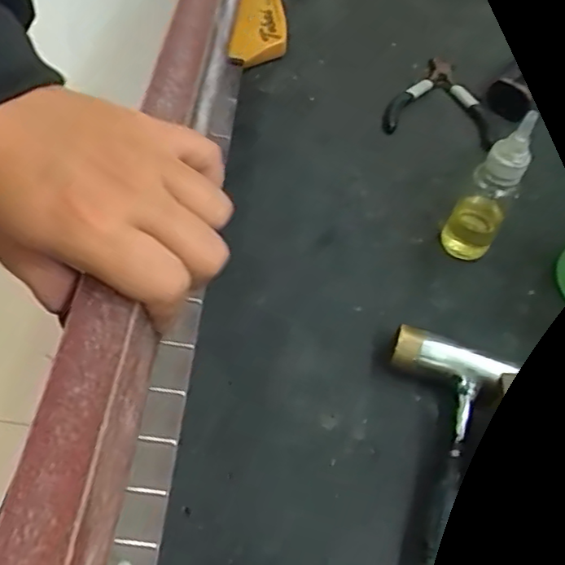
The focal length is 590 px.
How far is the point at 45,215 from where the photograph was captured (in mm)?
222

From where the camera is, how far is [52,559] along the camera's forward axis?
0.603 ft

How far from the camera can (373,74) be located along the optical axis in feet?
1.528

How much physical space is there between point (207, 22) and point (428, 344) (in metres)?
0.218

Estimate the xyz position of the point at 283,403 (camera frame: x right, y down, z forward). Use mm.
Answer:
(1, 62, 306)

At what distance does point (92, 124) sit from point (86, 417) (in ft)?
0.393

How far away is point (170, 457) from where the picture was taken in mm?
256

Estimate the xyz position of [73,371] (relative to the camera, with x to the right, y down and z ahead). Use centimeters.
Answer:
(-7.7, 3.3, 21.8)

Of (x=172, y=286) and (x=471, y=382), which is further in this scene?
(x=471, y=382)

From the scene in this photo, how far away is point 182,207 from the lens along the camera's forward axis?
0.244 metres

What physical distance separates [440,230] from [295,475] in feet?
0.583

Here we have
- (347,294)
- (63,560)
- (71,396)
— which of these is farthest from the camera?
(347,294)

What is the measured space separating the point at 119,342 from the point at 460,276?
0.215 meters

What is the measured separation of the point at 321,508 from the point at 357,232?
0.557 ft

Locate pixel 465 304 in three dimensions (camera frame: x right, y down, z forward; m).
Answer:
(0.105, 0.012, 0.342)

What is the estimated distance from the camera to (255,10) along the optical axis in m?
0.469

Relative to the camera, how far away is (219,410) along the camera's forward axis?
11.81 inches

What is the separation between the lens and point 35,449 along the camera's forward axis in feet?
0.666

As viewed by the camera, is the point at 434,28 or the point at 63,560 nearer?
the point at 63,560

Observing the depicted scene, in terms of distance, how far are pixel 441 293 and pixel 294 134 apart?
158 millimetres

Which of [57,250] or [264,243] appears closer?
[57,250]

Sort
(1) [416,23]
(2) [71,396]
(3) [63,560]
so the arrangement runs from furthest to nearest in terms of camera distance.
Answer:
(1) [416,23]
(2) [71,396]
(3) [63,560]

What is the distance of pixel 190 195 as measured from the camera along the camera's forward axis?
0.815 ft
